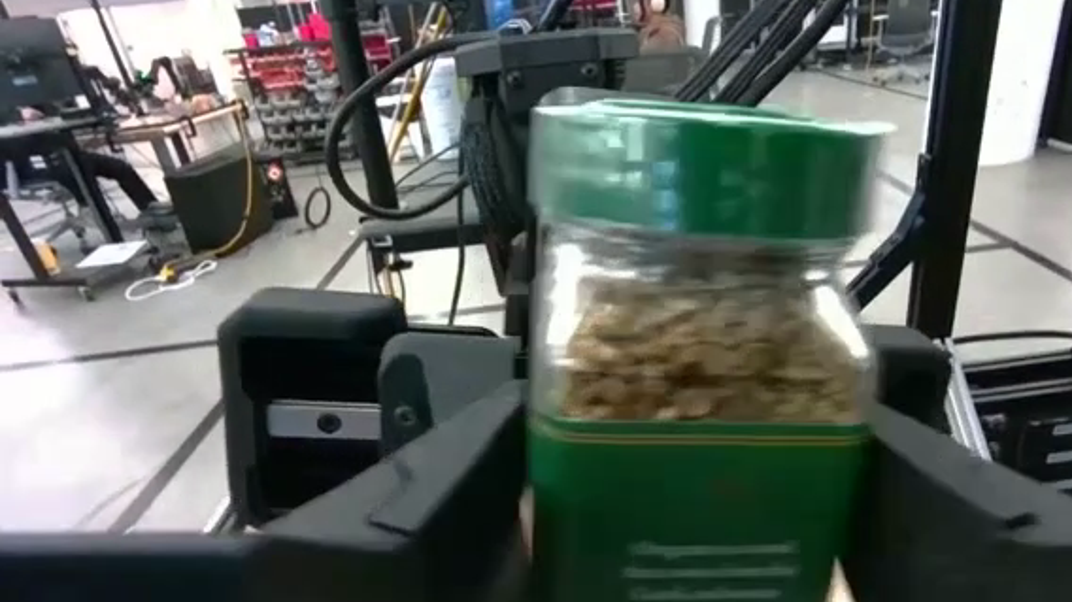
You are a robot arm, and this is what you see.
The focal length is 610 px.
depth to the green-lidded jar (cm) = 7.4
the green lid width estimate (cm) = 1.5
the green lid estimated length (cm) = 4.4
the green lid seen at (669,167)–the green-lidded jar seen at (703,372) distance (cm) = 2.5
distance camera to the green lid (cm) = 7.1
